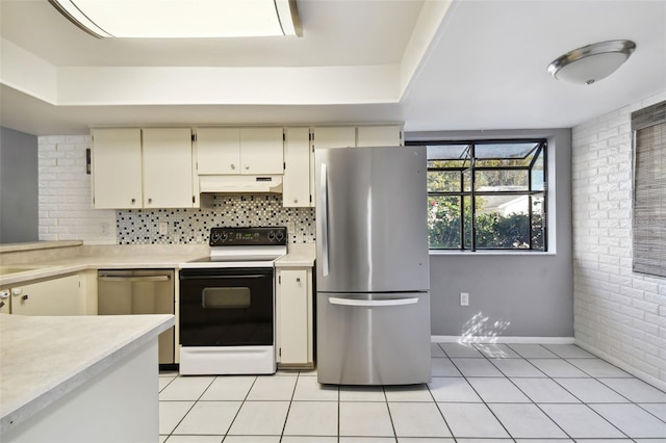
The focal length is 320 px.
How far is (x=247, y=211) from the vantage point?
9.99ft

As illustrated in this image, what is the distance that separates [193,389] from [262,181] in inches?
65.1

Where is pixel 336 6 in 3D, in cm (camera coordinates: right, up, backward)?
(2, 111, -166)

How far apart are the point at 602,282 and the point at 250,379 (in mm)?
2989

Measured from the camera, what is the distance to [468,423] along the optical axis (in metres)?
1.86

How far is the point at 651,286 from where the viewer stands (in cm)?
229

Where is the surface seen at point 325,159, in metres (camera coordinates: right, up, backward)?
(-0.05, 0.43, -2.26)

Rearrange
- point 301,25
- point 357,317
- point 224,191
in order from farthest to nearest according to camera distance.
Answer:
point 224,191, point 357,317, point 301,25

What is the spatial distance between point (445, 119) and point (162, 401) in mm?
3017

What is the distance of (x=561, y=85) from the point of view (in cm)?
211

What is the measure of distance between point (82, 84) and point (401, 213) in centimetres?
245

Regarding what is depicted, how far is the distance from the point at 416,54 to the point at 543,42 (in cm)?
62

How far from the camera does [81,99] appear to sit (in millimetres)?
2305

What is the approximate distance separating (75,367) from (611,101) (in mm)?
3367

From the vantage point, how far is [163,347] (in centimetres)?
248

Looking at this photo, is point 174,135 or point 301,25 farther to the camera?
point 174,135

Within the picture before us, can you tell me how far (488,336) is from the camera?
3.11m

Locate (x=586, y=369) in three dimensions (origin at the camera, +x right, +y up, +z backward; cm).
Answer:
(199, -116, -253)

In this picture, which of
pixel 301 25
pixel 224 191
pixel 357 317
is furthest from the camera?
pixel 224 191

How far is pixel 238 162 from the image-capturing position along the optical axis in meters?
2.76

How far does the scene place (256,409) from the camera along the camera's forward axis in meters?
2.02

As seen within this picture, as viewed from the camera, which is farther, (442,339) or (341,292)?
(442,339)
